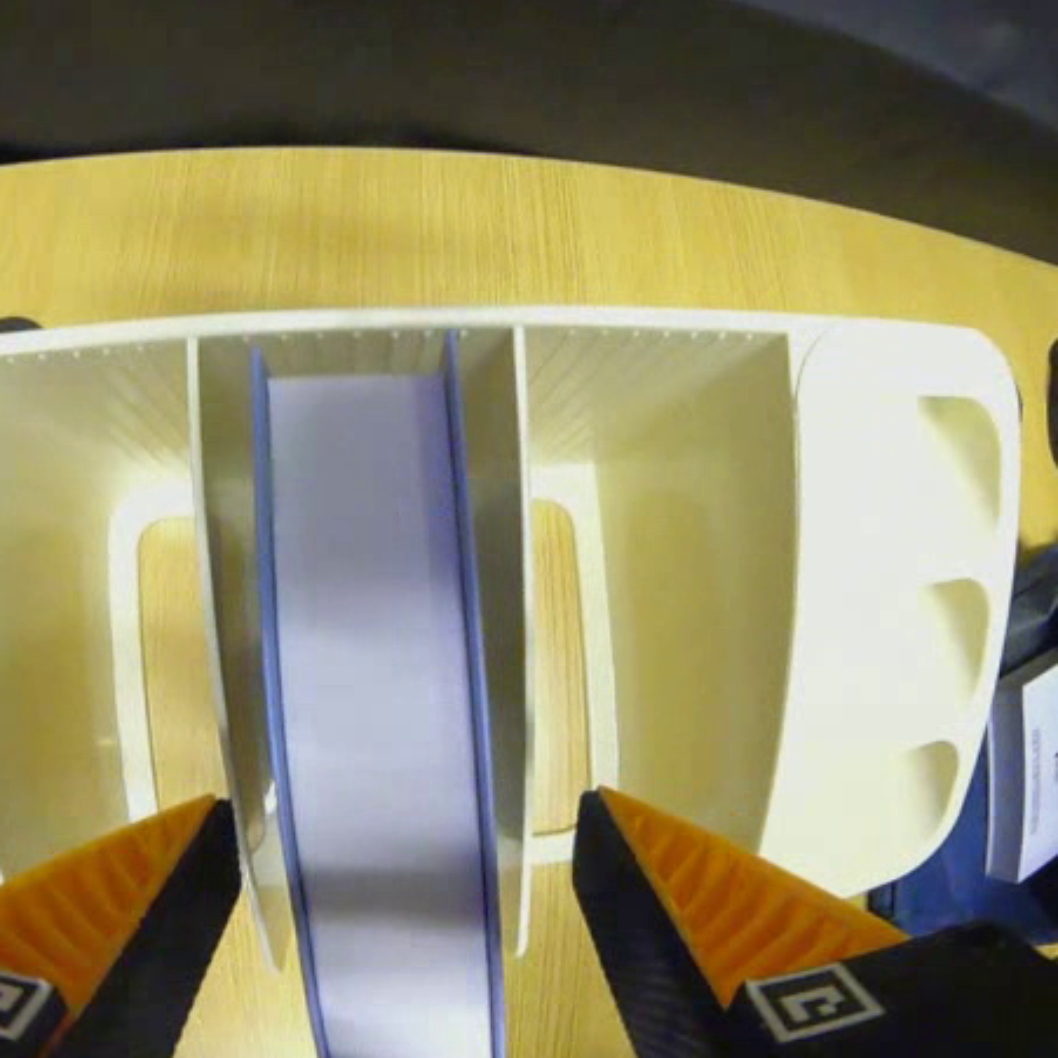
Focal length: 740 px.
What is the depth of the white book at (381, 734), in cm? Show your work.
True span ≈ 3.6 cm
Opposite edges: (271, 742), (484, 727)
Apparent span = √((484 - 271)² + (742 - 727)²) = 214 px
Distance from the camera = focal length · true span / apparent span = 740 · 3.6 / 214 = 12.4 cm
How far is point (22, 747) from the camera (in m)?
0.21
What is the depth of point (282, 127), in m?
0.36
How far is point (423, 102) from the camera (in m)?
0.33
